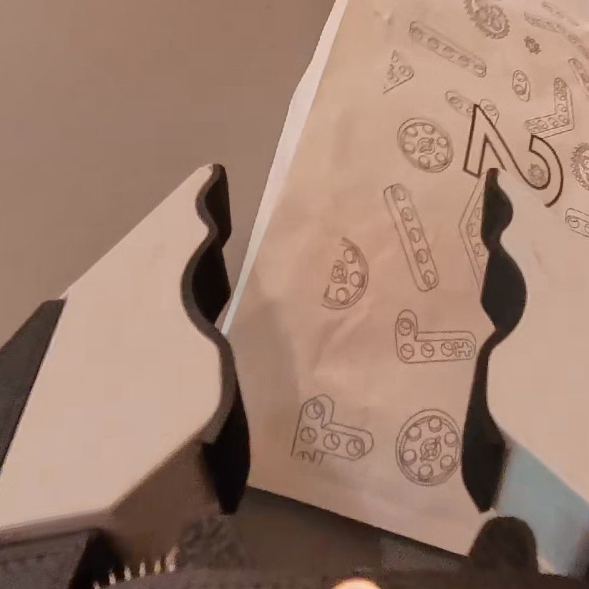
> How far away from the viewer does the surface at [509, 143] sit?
175 millimeters
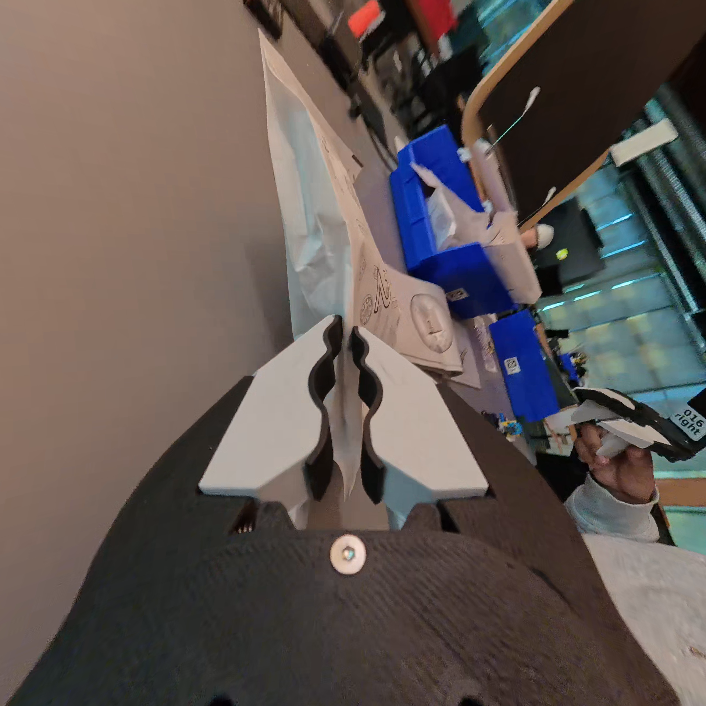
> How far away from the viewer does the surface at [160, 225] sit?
155 millimeters
